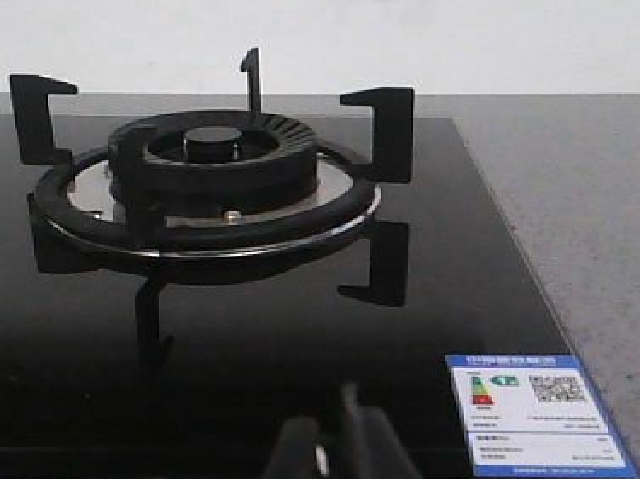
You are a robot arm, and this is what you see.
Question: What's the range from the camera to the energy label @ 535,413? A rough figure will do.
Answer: Roughly 26 centimetres.

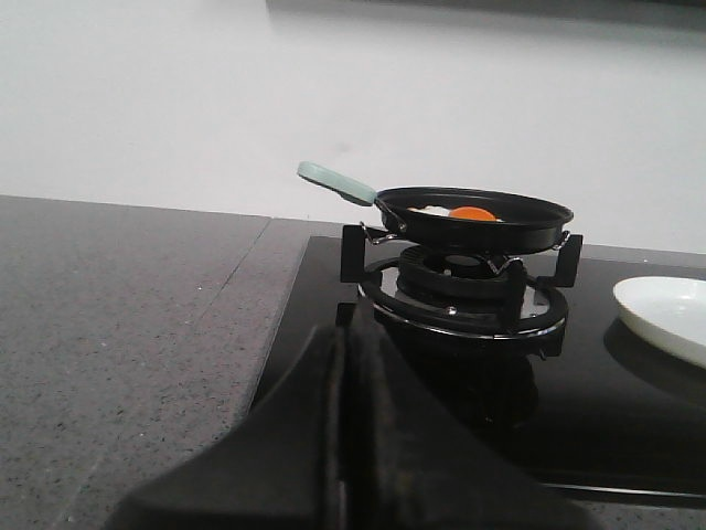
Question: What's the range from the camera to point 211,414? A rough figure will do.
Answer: Roughly 29 centimetres.

